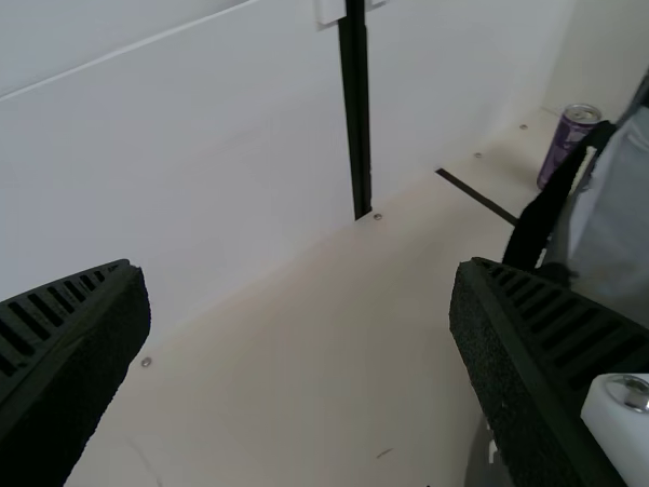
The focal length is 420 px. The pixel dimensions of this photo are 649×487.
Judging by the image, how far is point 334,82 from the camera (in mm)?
549

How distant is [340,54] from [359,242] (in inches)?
12.40

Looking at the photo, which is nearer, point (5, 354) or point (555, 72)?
point (5, 354)

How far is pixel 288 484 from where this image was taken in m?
0.511

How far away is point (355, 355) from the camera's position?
60.3 centimetres

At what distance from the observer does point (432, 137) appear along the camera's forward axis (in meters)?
0.748

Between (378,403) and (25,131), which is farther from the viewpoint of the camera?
(378,403)

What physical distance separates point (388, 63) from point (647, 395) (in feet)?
1.937

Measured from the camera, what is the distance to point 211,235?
0.582m

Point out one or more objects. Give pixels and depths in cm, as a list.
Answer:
- bag [632, 214]: 33.1 cm

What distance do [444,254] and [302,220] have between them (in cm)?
23.9

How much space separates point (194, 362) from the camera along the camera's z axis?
2.042ft

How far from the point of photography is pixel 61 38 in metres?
0.360

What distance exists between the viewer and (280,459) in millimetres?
530

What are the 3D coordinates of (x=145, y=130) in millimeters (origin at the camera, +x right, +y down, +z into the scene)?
(-188, -119, 441)

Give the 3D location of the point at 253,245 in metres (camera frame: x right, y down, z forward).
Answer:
(-0.108, 0.003, 0.644)

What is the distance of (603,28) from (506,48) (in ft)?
0.617

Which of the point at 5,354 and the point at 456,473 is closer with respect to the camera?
the point at 5,354
